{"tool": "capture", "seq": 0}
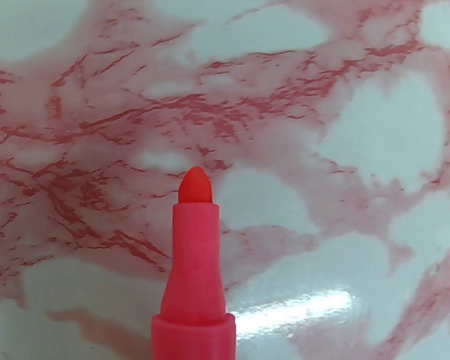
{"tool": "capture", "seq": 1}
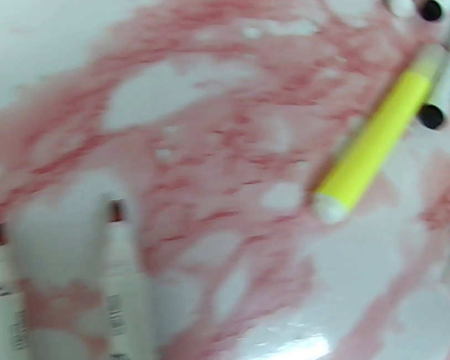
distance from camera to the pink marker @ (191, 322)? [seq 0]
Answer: roughly 0.056 metres
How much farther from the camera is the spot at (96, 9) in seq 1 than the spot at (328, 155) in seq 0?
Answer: 0.037 metres
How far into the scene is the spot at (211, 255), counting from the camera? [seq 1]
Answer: roughly 0.141 metres
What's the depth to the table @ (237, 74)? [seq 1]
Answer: roughly 0.155 metres
